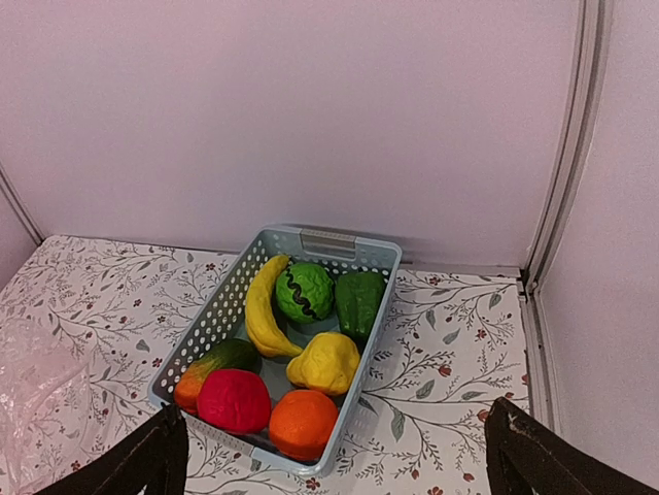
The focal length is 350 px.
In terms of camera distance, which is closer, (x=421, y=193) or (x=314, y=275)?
(x=314, y=275)

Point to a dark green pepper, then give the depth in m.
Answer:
[359,302], 0.405 m

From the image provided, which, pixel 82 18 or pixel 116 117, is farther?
pixel 116 117

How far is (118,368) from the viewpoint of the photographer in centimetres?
43.6

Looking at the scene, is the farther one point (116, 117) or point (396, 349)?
point (116, 117)

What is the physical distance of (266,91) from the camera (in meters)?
0.41

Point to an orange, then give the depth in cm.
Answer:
(303, 422), 29.8 cm

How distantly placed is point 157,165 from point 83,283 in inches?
12.08

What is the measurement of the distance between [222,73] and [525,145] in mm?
394

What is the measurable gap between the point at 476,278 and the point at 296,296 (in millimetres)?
265

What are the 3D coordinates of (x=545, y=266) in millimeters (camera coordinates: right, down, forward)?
(324, 32, 462)

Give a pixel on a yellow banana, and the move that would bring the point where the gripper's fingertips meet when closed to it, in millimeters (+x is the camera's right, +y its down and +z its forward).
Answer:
(263, 309), offset (-81, 24, 313)

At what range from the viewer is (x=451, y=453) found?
0.31m

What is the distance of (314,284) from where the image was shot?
42.3 cm

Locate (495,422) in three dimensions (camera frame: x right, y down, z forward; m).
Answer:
(0.048, 0.052, 0.086)

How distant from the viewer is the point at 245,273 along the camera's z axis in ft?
1.54

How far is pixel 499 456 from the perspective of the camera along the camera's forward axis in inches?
3.16

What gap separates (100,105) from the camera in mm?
464

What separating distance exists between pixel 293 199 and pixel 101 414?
0.43 meters

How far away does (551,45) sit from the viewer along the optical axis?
29.1 centimetres
